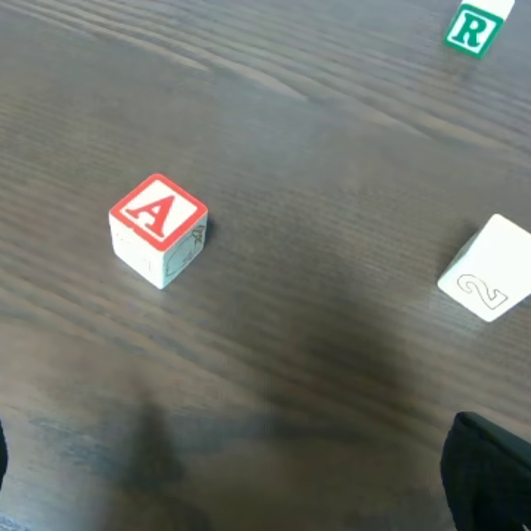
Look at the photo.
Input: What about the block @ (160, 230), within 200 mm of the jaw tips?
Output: Yes
